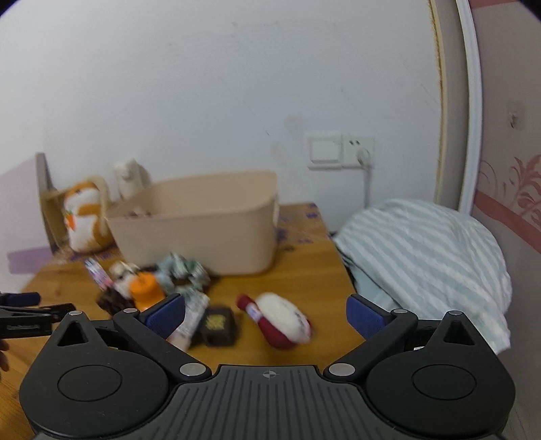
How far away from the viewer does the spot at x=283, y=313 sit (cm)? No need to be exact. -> 26 cm
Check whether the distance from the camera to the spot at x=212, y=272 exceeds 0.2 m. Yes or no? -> yes
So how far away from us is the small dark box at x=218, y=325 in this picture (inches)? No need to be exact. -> 11 in
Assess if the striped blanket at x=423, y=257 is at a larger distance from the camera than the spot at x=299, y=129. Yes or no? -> no
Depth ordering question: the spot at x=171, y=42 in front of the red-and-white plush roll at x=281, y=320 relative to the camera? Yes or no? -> no
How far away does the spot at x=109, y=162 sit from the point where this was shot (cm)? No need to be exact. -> 57 cm
